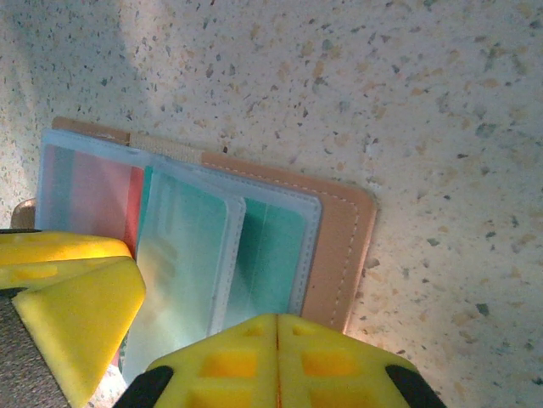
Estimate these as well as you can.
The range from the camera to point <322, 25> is 3.6 inches.
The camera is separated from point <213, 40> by 4.4 inches.
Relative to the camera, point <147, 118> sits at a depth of 5.2 inches.
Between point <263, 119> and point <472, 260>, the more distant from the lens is point <263, 119>.
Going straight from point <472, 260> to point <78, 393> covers 4.0 inches.
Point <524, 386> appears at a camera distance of 2.8 inches.
